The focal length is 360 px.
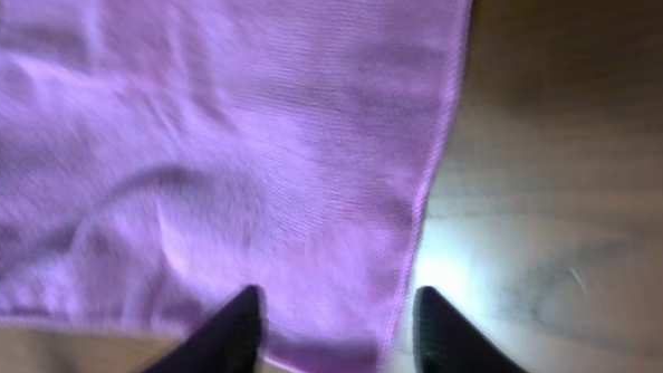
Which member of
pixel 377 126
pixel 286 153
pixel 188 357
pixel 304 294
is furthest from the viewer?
pixel 304 294

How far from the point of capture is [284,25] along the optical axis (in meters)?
0.164

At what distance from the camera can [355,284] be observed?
0.192 meters

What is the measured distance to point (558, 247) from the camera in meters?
0.142

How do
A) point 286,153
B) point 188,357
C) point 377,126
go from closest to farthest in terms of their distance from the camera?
point 188,357 → point 377,126 → point 286,153

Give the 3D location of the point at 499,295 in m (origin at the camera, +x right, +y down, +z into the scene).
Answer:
(0.074, 0.048, 0.159)

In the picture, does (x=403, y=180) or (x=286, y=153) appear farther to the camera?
(x=286, y=153)

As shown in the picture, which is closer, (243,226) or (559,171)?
(559,171)

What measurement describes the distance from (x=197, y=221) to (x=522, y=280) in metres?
0.182

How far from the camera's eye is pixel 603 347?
146 millimetres

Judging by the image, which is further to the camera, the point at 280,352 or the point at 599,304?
the point at 280,352

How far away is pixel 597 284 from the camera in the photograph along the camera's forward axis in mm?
140

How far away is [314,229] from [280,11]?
0.107 meters

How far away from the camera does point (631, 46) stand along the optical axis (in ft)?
0.376

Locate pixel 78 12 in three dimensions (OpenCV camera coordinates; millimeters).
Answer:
(-148, -101, 210)

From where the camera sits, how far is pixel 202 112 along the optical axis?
19.9 centimetres

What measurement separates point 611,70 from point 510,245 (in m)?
0.074

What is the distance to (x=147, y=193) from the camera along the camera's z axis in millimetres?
232

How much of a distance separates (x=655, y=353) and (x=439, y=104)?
0.128m

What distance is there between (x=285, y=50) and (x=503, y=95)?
97mm

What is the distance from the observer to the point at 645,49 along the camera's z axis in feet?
0.372

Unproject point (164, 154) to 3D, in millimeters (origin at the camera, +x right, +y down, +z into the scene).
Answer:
(-101, -19, 219)

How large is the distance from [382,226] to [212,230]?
0.109 meters
